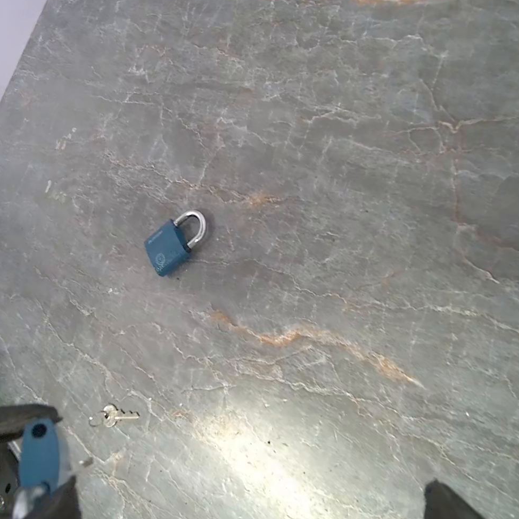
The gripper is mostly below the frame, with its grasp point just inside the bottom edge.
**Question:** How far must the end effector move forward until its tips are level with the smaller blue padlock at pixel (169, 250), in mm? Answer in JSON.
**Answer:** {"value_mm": 246}

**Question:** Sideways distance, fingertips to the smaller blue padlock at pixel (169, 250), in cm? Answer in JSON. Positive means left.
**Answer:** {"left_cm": 7.0}

